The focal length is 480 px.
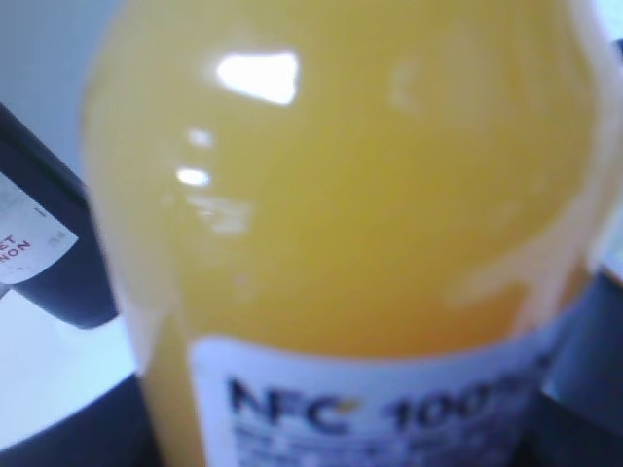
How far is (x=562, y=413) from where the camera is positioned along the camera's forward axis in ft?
0.24

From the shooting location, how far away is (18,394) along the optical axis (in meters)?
0.25

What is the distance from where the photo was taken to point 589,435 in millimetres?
70

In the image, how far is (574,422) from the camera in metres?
0.07

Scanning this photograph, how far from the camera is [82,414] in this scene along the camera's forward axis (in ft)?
0.24

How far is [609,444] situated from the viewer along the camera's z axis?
65 millimetres

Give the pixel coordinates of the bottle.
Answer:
(349,215)

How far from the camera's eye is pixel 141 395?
0.08 m

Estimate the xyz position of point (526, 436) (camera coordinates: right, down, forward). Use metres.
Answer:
(0.030, 0.031, 0.069)

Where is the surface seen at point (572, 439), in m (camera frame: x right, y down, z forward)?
(0.037, 0.031, 0.068)

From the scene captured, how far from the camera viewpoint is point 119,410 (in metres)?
0.07
